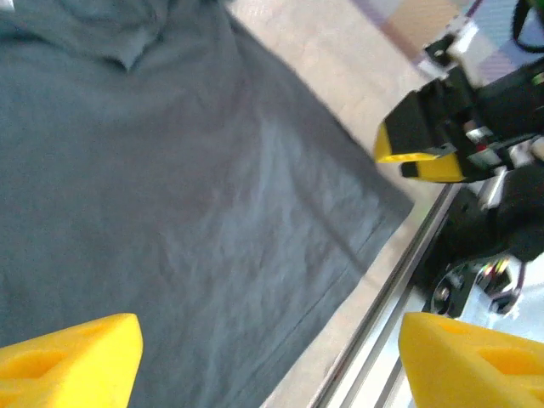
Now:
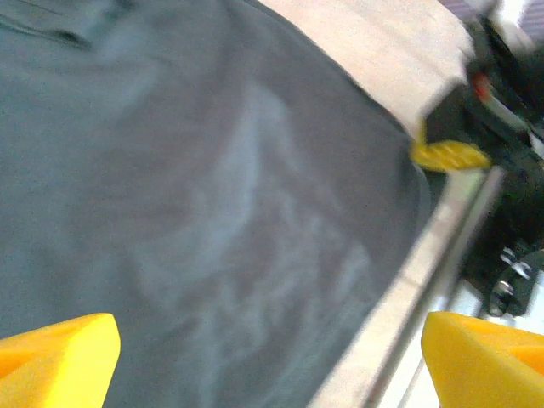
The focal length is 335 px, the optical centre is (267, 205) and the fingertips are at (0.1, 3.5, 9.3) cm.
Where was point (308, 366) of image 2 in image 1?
[291, 342]
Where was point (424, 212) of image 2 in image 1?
[388, 231]
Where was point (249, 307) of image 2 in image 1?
[252, 289]
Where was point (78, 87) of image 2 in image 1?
[119, 102]
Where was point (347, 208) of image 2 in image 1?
[330, 219]
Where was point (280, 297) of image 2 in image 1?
[276, 284]
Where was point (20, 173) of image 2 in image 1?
[71, 165]
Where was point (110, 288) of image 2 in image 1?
[140, 264]
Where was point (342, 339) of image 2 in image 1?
[317, 324]
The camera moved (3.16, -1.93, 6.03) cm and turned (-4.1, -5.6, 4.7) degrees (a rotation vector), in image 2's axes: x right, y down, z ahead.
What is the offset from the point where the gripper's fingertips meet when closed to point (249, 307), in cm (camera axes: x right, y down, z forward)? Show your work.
In image 1: (252, 289)
Lens distortion: small
Corrected for the turn = (252, 289) rotated by (4.1, 5.6, -4.7) degrees = (291, 264)
Shift in y = 264 − 307 = -43 px
Pixels from centre = 264 − 205 = 59 px
Depth = (focal length × move down − pixels from centre × move ahead) / shift = (335 × (-1.93) − 59 × 6.03) / (-43) = (-646.55 − 355.77) / (-43) = -1002.32 / (-43) = 23.3 cm
Right of the camera = (x − centre x) × depth / focal length = (249 − 267) × 23.3 / 335 = -1.3 cm
Down from the camera = (y − centre y) × depth / focal length = (307 − 205) × 23.3 / 335 = 7.1 cm
From the fingertips = (right, down, depth) − fingertips = (-1.3, 7.1, 23.3) − (0.1, 3.5, 9.3) = (-1.4, 3.6, 14.0) cm
Between the fingers? no
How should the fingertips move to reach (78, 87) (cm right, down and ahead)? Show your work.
In image 1: (119, 102)
Lens distortion: small
Corrected for the turn = (119, 102) rotated by (4.1, 5.6, -4.7) degrees = (145, 91)
Shift in x = 145 − 78 = 67 px
Pixels from centre = 145 − 267 = -122 px
Depth = (focal length × move right − pixels from centre × move ahead) / shift = (335 × 3.16 − (-122) × 6.03) / 67 = (1058.6 − (-735.66)) / 67 = 1794.26 / 67 = 26.8 cm
Right of the camera ≈ -15.2 cm
Down from the camera ≈ -9.6 cm
From the fingertips = (right, down, depth) − fingertips = (-15.2, -9.6, 26.8) − (0.1, 3.5, 9.3) = (-15.3, -13.1, 17.5) cm
Between the fingers? no
